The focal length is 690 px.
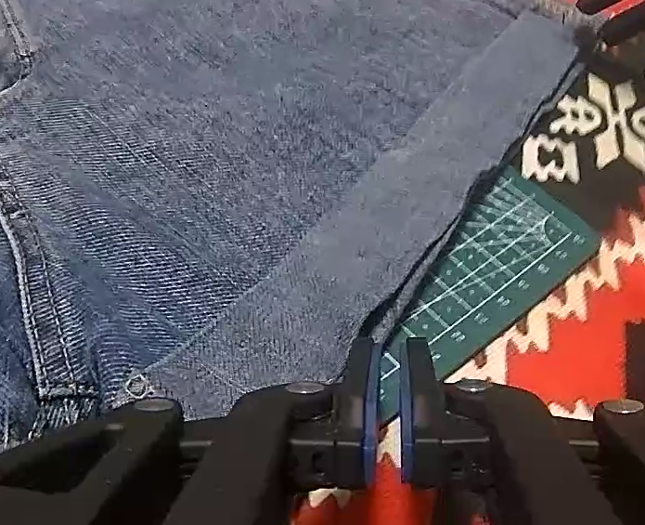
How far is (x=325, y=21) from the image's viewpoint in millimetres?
279

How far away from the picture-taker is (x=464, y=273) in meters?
0.21

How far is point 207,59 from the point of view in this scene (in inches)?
10.02

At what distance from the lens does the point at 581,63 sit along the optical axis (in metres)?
0.28

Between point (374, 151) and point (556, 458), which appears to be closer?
point (556, 458)

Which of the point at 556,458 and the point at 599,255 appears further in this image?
the point at 599,255

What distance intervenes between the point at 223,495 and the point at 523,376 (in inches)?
5.21

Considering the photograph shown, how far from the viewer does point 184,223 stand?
8.18 inches

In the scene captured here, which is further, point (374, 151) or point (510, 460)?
point (374, 151)

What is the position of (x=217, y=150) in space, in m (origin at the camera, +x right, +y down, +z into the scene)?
(-0.035, -0.036, 0.225)

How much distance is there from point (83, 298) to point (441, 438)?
11.8cm

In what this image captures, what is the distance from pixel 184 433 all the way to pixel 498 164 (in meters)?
0.17

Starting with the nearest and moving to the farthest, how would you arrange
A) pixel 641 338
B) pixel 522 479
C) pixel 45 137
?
pixel 522 479, pixel 641 338, pixel 45 137

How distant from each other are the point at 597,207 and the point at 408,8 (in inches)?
5.00

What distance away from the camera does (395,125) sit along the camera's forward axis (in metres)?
0.24

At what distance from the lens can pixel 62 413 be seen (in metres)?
0.16

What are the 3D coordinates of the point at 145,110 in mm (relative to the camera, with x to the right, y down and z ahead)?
(-63, -52, 235)

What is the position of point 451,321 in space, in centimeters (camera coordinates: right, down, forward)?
(3.7, 1.7, 19.8)

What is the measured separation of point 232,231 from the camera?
0.678ft

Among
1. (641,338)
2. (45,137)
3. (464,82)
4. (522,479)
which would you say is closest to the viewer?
(522,479)

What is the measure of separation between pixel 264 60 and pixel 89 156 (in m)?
0.08

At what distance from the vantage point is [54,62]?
0.25 meters

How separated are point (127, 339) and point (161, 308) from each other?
1.4 centimetres
